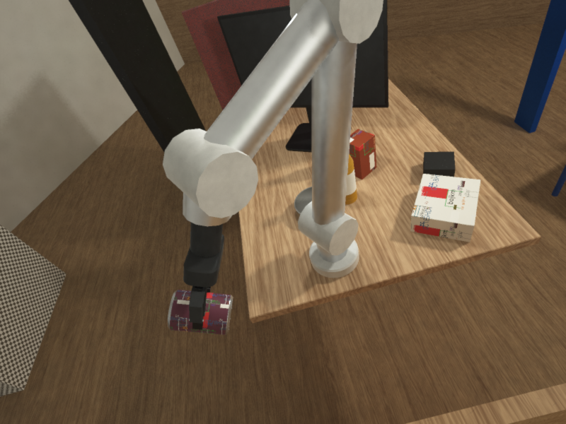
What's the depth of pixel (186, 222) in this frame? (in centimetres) 231.0 cm
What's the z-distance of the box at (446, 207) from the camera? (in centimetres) 81.1 cm
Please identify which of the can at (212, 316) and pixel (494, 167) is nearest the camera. the can at (212, 316)
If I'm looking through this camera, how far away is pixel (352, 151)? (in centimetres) 98.1 cm
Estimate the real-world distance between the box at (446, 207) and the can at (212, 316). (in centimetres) 60.8 cm
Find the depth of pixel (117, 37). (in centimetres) 142.4 cm
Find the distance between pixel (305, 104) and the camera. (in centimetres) 114.8 cm
